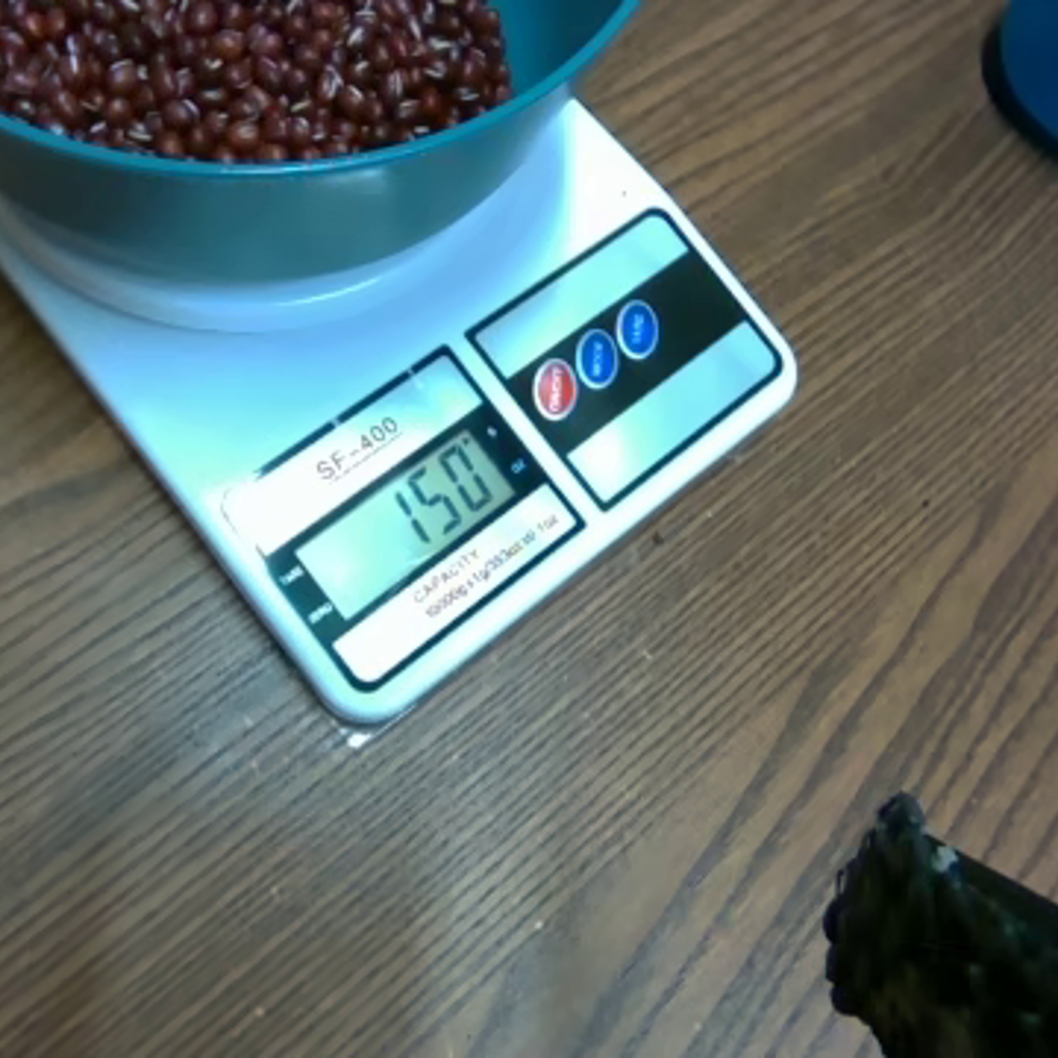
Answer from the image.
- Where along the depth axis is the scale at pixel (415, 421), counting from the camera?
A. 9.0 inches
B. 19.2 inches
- A
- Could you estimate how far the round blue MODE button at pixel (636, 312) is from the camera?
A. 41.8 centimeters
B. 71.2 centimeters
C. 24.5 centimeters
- C
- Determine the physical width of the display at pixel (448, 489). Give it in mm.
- 20 millimeters
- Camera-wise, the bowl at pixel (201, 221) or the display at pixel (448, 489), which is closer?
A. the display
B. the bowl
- B
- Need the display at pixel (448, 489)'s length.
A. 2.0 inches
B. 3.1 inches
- A
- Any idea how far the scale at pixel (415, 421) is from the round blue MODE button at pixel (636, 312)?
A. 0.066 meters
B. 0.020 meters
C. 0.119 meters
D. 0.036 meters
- A
